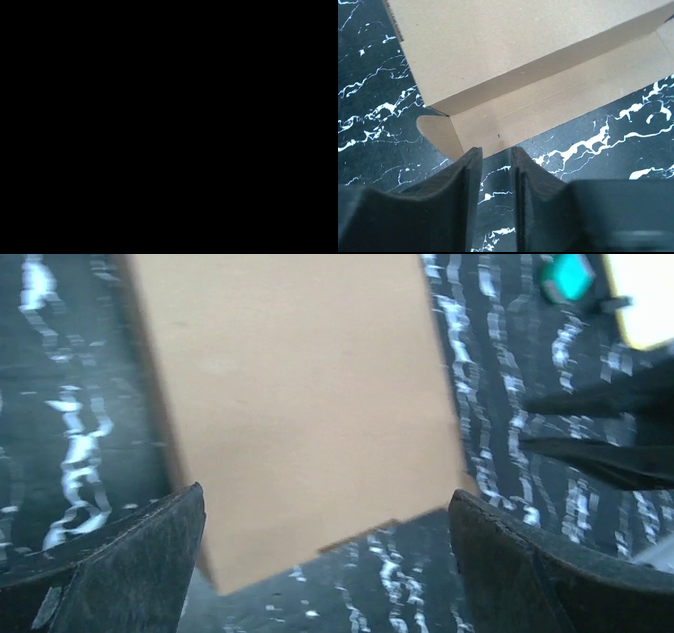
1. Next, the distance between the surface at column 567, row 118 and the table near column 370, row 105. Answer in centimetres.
22.3
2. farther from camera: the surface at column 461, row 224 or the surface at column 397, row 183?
surface at column 397, row 183
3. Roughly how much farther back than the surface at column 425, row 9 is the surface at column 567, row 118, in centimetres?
5.3
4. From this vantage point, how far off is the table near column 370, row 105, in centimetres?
23.2
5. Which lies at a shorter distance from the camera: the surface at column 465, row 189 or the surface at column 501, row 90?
surface at column 465, row 189
